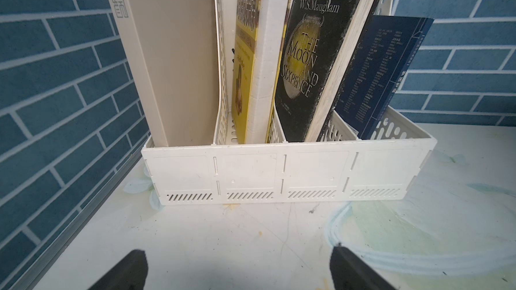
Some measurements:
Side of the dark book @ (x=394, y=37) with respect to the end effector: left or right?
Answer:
right
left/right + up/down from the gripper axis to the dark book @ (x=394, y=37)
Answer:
right by 200 mm and up by 82 mm
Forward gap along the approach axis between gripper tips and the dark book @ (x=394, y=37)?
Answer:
215 mm
